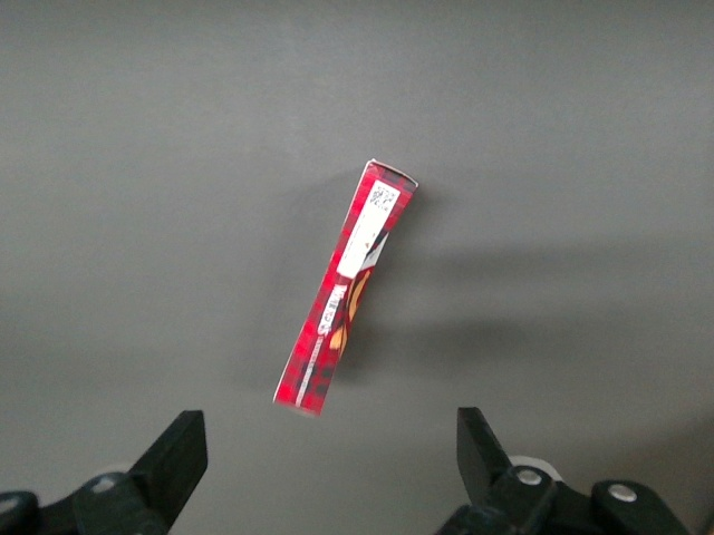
Distance of pixel column 17, row 356 from the lens? A rough figure will do. Don't use digits.
Answer: forty-eight centimetres
Tell me if the box is beyond 20 centimetres from the camera. True or false?
Answer: true
Can you tell how far pixel column 579, row 26 is from the camera? A rough figure will do. Don't use digits.
Answer: thirty-seven centimetres
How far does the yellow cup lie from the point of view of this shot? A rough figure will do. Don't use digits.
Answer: not visible
